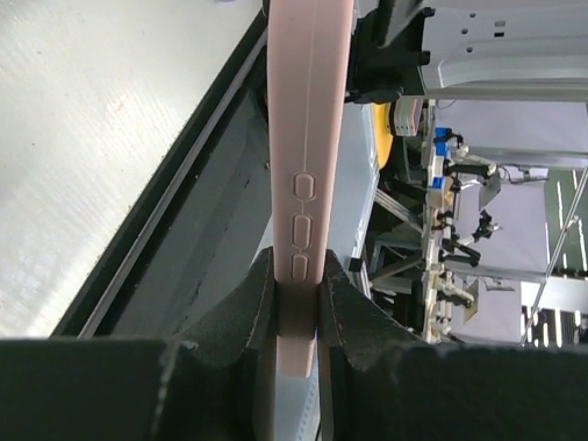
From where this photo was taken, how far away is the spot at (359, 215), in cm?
93.5
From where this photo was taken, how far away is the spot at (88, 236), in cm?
25.6
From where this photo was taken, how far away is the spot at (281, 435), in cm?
61.1
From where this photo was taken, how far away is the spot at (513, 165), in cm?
304.5
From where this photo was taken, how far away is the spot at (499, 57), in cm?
39.1
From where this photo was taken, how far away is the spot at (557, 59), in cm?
37.2
